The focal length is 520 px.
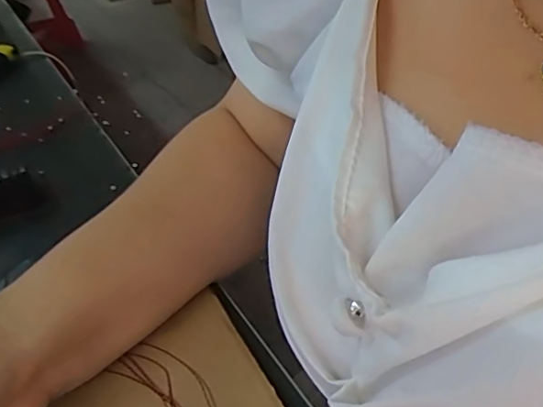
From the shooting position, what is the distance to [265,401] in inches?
9.26

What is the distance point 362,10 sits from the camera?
0.590ft

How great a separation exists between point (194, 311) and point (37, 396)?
0.293ft

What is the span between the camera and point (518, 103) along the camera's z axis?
0.458 ft

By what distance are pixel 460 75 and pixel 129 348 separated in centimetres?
20.5

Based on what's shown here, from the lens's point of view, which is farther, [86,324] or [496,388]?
[86,324]

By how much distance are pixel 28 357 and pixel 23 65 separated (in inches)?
26.37

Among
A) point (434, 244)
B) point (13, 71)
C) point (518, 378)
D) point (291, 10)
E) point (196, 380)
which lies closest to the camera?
point (518, 378)

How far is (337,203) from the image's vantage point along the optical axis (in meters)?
0.147

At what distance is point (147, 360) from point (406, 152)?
0.179 metres

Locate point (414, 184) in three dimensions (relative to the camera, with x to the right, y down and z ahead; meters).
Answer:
(0.042, -0.005, 0.151)

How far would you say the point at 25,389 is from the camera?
223mm

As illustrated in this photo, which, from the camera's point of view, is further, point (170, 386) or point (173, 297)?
point (173, 297)

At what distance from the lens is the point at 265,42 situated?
0.232m

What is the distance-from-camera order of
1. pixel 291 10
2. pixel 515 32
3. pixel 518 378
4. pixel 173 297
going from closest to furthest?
pixel 518 378 → pixel 515 32 → pixel 291 10 → pixel 173 297

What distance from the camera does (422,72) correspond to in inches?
6.74

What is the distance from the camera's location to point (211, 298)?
0.306 m

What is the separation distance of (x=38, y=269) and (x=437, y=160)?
19.3cm

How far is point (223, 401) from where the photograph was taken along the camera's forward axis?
0.780 ft

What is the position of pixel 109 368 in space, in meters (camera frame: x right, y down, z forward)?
(-0.077, 0.081, 0.266)

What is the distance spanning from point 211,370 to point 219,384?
0.038ft

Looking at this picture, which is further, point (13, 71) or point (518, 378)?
point (13, 71)

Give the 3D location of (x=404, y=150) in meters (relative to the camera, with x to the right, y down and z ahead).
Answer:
(0.041, -0.016, 0.156)
